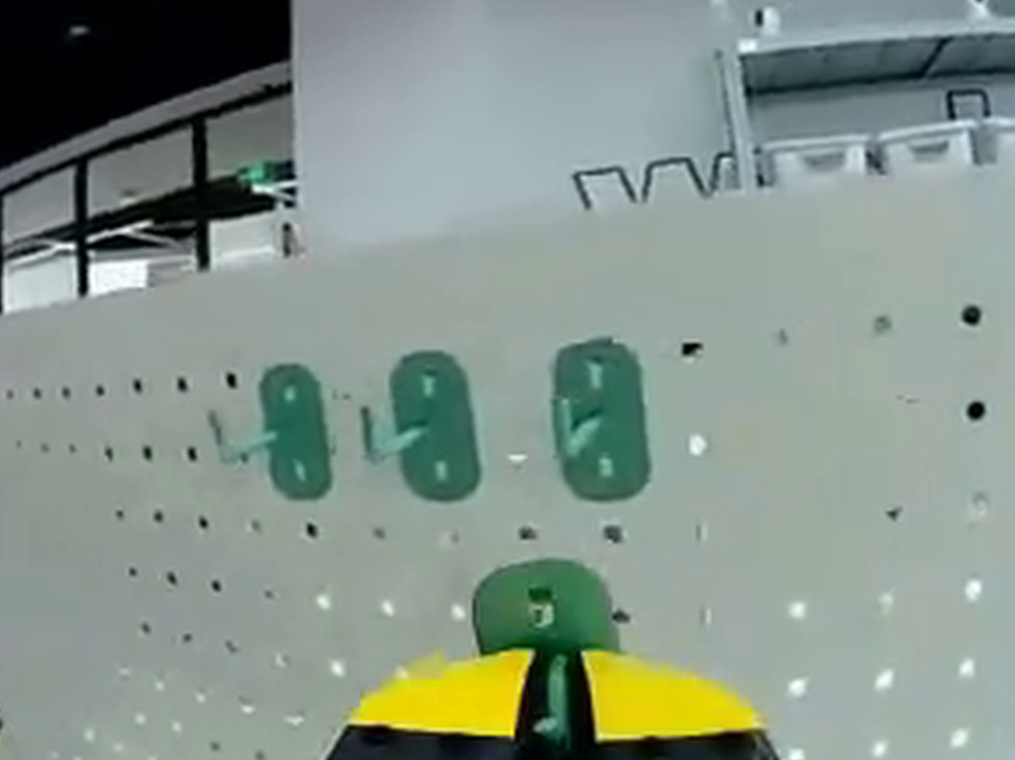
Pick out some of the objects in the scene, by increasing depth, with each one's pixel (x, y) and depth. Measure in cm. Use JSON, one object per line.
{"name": "white storage bin", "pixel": [922, 148], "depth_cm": 192.6}
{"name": "white storage bin", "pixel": [813, 159], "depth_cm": 197.6}

